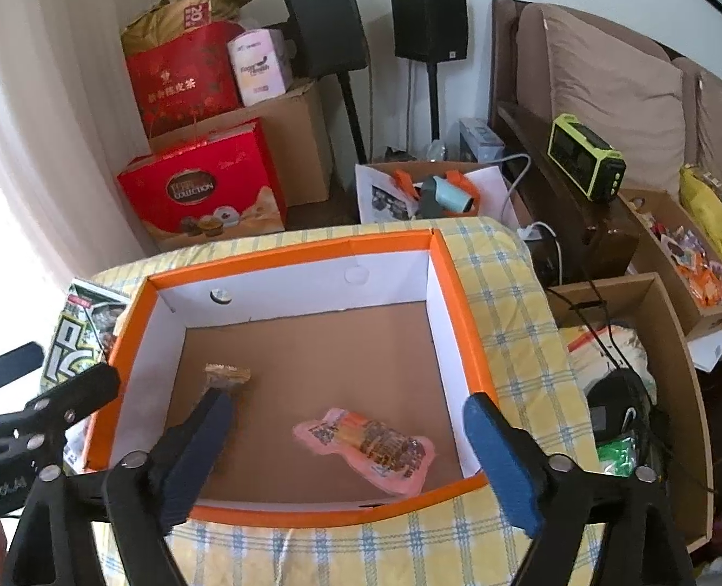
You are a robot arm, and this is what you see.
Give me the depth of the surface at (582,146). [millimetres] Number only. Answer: 363
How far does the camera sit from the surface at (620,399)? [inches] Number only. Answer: 12.4
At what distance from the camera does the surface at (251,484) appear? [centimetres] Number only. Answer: 19.5
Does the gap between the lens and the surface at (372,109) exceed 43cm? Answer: yes
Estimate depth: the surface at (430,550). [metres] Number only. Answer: 0.156
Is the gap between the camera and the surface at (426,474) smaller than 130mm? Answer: no
